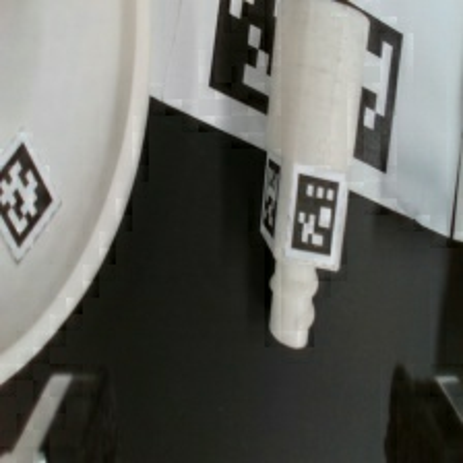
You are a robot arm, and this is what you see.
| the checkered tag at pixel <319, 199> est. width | 2.5 cm. |
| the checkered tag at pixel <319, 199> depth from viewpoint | 15.0 cm. |
